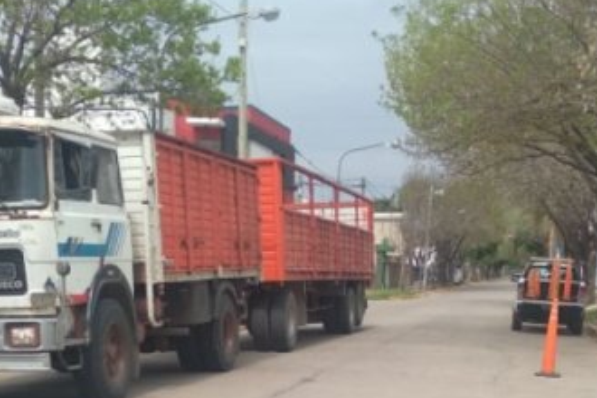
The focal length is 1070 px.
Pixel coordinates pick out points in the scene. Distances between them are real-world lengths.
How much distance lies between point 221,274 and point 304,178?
5822mm

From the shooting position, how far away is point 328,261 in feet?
70.5

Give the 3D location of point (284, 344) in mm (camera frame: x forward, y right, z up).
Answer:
(18659, -235, -2537)

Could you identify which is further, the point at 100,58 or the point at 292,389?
the point at 100,58

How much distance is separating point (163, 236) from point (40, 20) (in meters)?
6.98

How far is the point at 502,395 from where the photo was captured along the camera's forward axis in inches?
530

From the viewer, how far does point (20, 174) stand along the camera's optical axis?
1017cm

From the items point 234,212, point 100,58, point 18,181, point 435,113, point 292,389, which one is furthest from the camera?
point 435,113

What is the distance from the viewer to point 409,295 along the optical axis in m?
57.9

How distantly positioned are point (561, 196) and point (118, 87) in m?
23.3

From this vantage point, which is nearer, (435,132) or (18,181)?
(18,181)

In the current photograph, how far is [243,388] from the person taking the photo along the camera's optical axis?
44.0ft

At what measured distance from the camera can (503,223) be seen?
7819cm

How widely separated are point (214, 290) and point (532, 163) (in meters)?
21.3

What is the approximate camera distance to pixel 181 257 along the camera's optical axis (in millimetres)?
13243

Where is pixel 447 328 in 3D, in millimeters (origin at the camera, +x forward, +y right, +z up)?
(27501, 3773, -3287)

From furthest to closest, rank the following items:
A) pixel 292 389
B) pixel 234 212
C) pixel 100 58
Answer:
pixel 100 58, pixel 234 212, pixel 292 389

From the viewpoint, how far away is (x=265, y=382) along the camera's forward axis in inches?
553

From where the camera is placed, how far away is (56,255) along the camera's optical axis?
10.1 m

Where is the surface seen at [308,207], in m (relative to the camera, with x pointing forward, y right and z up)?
(20.22, 0.18, -0.15)

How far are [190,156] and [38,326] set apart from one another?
4.52 metres

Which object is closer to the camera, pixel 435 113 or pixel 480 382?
pixel 480 382

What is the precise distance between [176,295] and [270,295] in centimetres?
510
